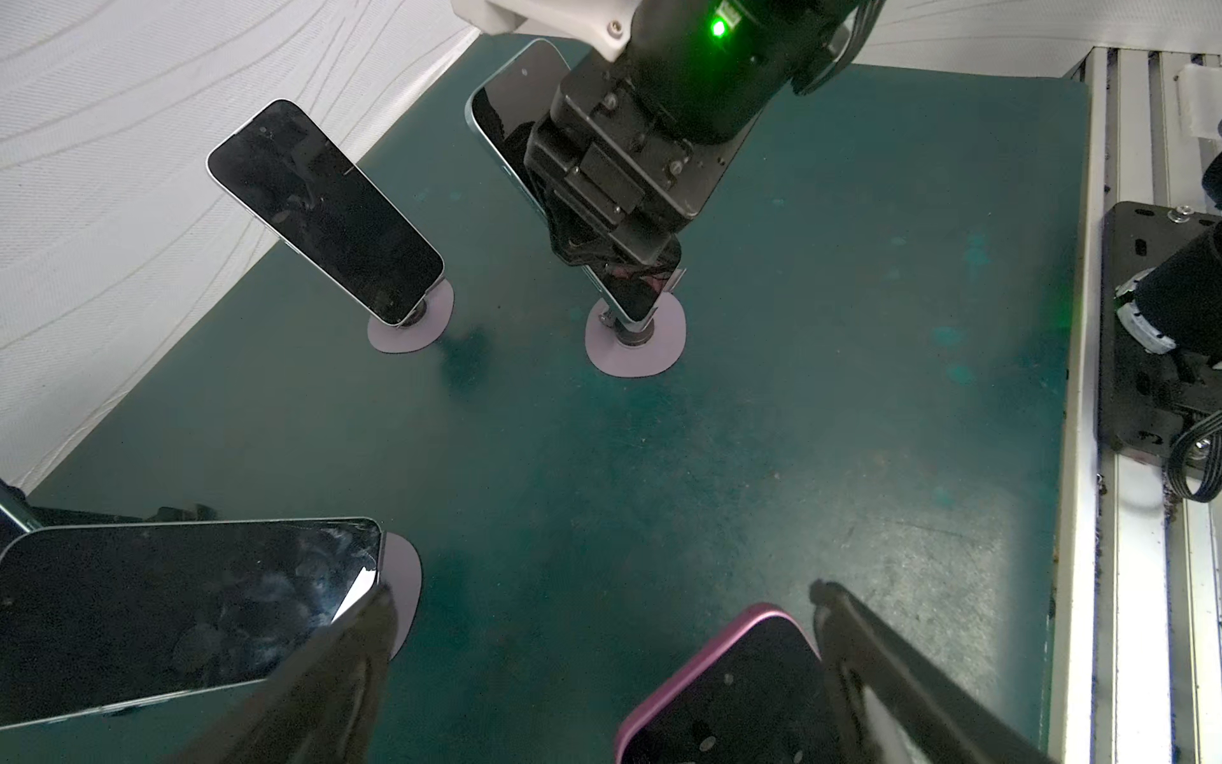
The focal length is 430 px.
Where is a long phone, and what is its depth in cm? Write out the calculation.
Position in the image: (277, 165)
Edge pixels: (295, 250), (365, 175)
Span in pixels = √((365 - 295)² + (250 - 175)²) = 103 px
Real span ≈ 7.0 cm
Distance from the camera = focal length · real span / span in pixels = 430 · 7.0 / 103 = 29.2 cm
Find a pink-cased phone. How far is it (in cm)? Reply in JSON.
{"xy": [757, 614], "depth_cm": 13.8}
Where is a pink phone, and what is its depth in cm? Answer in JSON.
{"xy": [740, 707], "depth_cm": 13.2}
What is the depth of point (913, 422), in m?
0.28
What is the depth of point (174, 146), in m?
0.40
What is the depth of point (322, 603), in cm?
22.8
